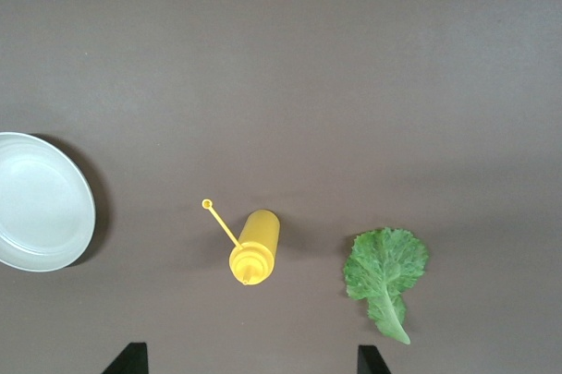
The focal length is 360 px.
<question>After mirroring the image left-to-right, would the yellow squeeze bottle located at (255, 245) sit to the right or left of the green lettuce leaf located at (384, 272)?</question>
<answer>right</answer>
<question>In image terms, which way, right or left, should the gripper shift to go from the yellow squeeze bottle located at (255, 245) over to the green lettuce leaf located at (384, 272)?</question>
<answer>right</answer>
